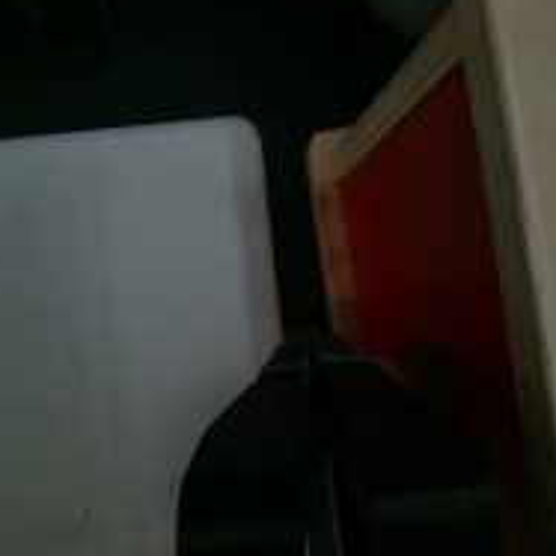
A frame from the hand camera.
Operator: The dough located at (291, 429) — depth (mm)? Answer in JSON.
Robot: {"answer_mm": null}
Operator: Where in the image can you see a white cutting board? Answer in JSON.
Robot: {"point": [84, 364]}
